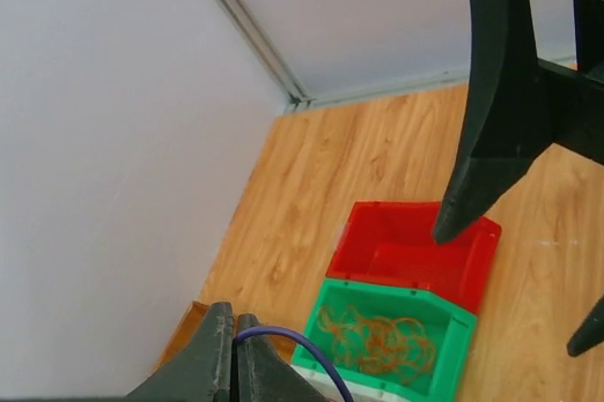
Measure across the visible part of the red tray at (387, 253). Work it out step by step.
Actual size ~ 18.4 cm
Opposite edges: (344, 230), (490, 266)
Apparent size = sqrt((490 - 344)**2 + (266 - 230)**2) = 150 px
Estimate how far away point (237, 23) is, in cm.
93.2
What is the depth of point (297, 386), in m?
0.09
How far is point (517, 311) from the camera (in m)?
0.57
